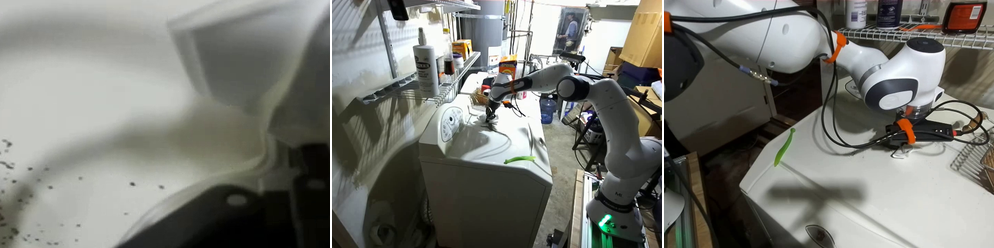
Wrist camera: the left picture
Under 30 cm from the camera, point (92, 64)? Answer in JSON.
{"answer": true}

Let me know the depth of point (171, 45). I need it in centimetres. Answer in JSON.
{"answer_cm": 15.9}

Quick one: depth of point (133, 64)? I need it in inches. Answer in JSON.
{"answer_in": 6.5}

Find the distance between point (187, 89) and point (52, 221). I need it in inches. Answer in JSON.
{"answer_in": 3.2}

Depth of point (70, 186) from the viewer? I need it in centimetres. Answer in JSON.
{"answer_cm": 20.1}

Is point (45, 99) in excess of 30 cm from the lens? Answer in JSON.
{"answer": false}

